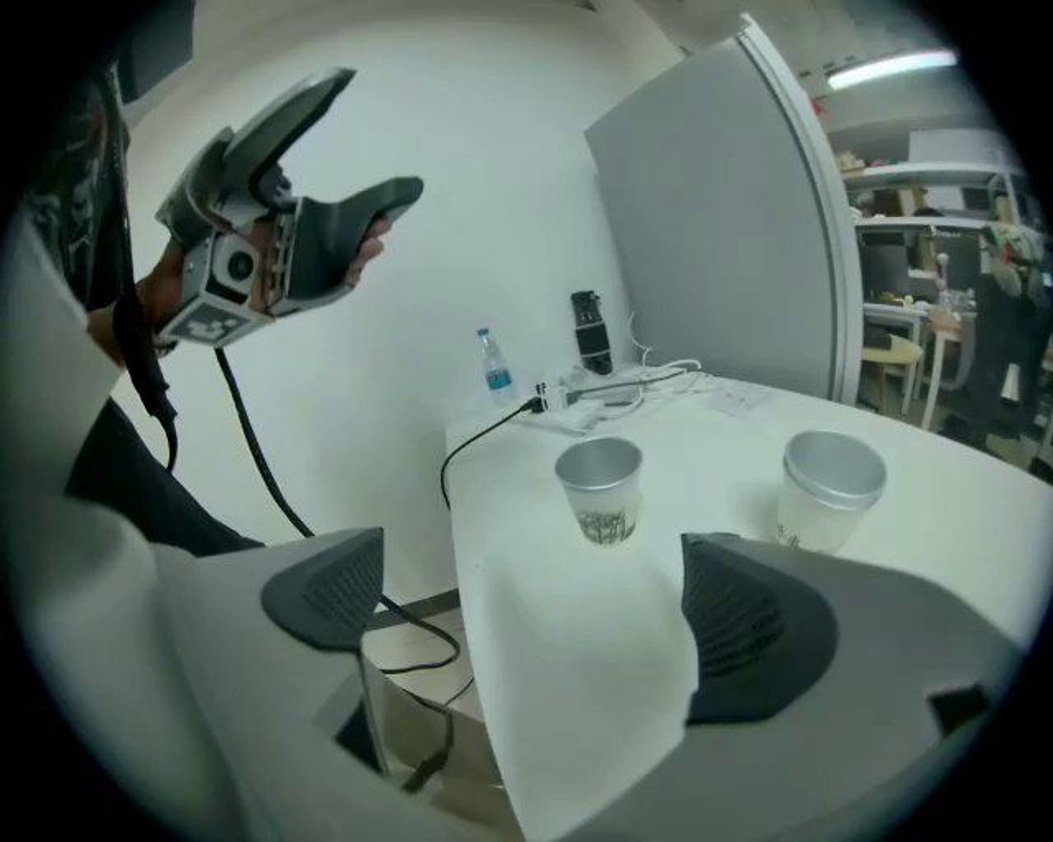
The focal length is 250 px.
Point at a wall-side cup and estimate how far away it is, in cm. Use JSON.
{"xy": [601, 489], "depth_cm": 17.3}
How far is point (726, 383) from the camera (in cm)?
43.9
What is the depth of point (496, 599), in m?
0.188
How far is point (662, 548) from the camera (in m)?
0.190
